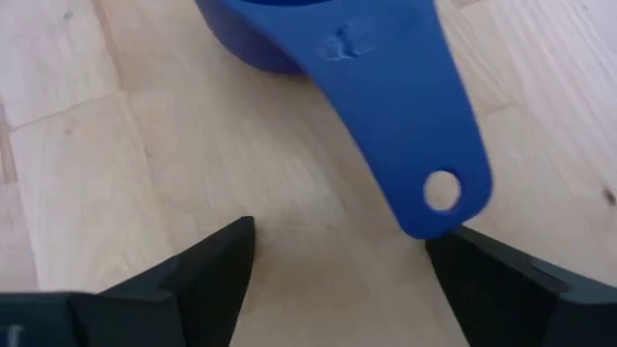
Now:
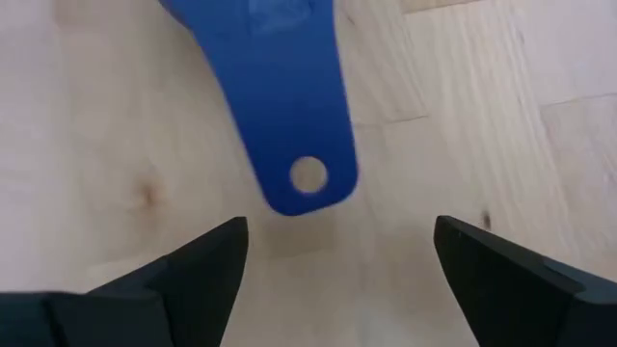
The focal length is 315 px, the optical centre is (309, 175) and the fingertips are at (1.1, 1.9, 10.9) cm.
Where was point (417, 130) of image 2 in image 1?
[505, 120]
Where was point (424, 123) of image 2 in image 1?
[511, 112]
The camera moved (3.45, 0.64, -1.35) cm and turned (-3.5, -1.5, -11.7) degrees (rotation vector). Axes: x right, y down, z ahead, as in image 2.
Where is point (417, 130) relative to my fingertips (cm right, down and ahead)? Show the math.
In image 1: (505, 120)
Lens distortion: small
With the camera's turn undone = (505, 120) rotated by (3.5, 1.5, 11.7) degrees = (528, 142)
Shift in x = 528 - 417 = 111 px
Pixels from centre = 528 - 309 = 219 px
Depth = (focal length · move right - pixels from centre · move ahead) / shift = (315 · 3.45 - 219 · (-1.35)) / 111 = (1086.75 - (-295.65)) / 111 = 1382.4 / 111 = 12.5 cm
Right of the camera = (x - centre x) · depth / focal length = (417 - 309) · 12.5 / 315 = 4.3 cm
Down from the camera = (y - centre y) · depth / focal length = (130 - 175) · 12.5 / 315 = -1.8 cm
From the fingertips = (right, down, depth) - fingertips = (4.3, -1.8, 12.5) - (1.1, 1.9, 10.9) = (3.2, -3.7, 1.6) cm
Would closing now pinch that exact spot? no
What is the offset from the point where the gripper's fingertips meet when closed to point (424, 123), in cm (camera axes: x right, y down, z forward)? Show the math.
In image 1: (511, 112)
Lens distortion: small
With the camera's turn undone = (511, 112) rotated by (3.5, 1.5, 11.7) degrees = (536, 135)
Shift in x = 536 - 424 = 112 px
Pixels from centre = 536 - 309 = 227 px
Depth = (focal length · move right - pixels from centre · move ahead) / shift = (315 · 3.45 - 227 · (-1.35)) / 112 = (1086.75 - (-306.45)) / 112 = 1393.2 / 112 = 12.4 cm
Right of the camera = (x - centre x) · depth / focal length = (424 - 309) · 12.4 / 315 = 4.5 cm
Down from the camera = (y - centre y) · depth / focal length = (123 - 175) · 12.4 / 315 = -2.0 cm
From the fingertips = (right, down, depth) - fingertips = (4.5, -2.0, 12.4) - (1.1, 1.9, 10.9) = (3.4, -3.9, 1.5) cm
Would closing now pinch that exact spot? no
